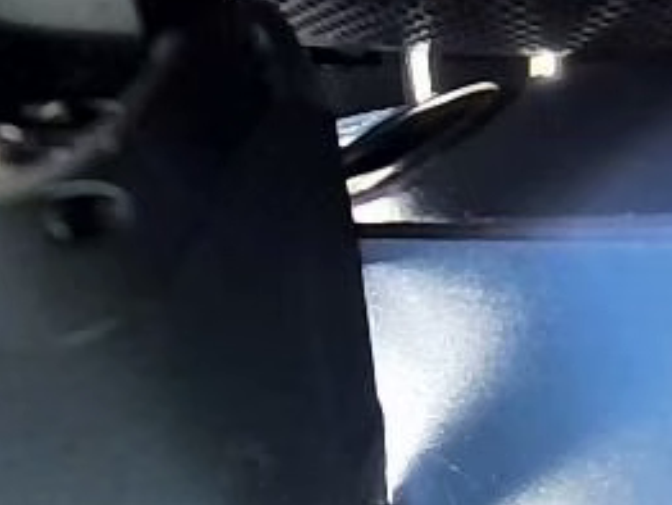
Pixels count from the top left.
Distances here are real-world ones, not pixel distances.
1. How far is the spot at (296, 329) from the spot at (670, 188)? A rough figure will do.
1 inch
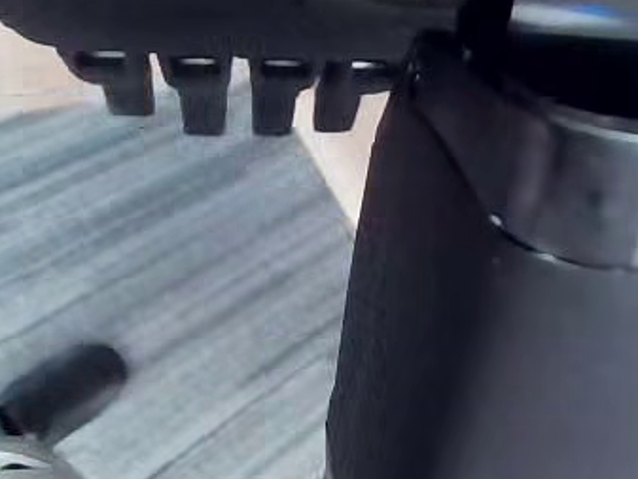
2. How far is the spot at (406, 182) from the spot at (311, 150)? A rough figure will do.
26 inches
